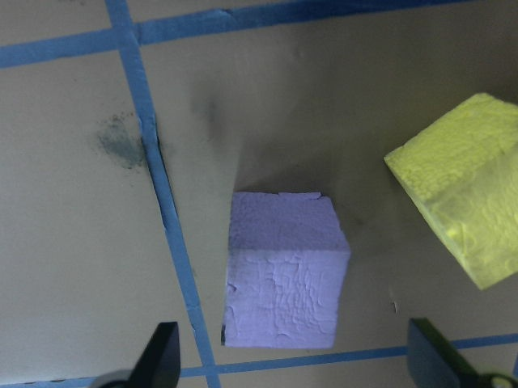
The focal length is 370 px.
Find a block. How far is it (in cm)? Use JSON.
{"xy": [288, 246], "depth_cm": 16.9}
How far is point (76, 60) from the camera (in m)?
0.19
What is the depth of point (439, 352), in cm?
11.8
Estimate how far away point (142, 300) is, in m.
0.25
